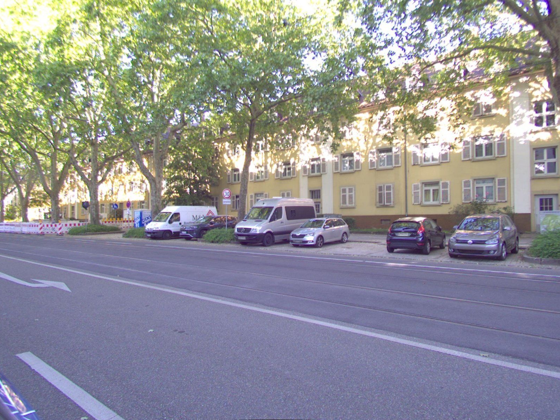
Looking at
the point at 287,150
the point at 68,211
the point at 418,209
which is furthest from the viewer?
the point at 68,211

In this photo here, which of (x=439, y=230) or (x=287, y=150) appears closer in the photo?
(x=439, y=230)

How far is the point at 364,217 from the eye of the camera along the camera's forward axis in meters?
29.3

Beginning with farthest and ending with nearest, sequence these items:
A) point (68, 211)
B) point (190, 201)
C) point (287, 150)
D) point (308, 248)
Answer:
point (68, 211)
point (190, 201)
point (287, 150)
point (308, 248)

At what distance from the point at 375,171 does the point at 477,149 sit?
24.0ft

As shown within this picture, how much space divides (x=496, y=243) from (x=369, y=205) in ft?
56.6

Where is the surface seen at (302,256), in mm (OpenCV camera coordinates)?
(864, 1744, 13639)

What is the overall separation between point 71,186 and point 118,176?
1712 cm

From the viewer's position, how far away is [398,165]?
2751cm

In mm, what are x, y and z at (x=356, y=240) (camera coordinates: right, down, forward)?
(4604, 1759, 20941)

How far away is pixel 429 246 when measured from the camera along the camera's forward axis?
14.1 metres

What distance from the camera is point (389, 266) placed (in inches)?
395

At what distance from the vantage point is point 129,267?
408 inches

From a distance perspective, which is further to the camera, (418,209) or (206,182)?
(206,182)

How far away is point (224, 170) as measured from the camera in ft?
131

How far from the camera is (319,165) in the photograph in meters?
32.7

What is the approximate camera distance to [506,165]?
23.2 m

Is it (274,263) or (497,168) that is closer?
(274,263)

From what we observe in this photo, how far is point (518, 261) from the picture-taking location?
11.7 meters

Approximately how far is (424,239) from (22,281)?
13075 mm

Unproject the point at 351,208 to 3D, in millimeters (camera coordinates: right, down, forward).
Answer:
(6121, -148, 30007)

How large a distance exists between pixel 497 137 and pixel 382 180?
826 cm

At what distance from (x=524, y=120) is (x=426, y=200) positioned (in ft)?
25.7
